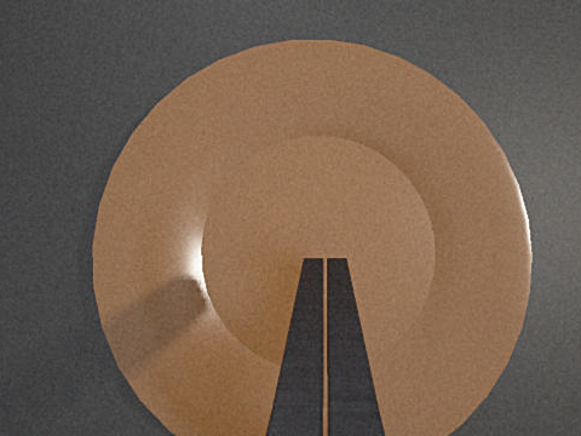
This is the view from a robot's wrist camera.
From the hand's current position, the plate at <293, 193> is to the left.
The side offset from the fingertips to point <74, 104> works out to 10.6 centimetres left.
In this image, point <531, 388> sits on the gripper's right.
